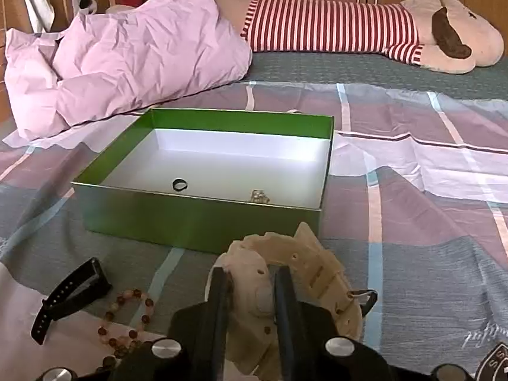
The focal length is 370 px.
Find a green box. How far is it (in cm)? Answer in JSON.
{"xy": [227, 154], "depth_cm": 54.0}
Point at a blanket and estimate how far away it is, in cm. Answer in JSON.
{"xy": [501, 247], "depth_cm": 34.9}
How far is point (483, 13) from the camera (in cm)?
105.7
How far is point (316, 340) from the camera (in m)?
0.081
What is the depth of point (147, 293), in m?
0.338
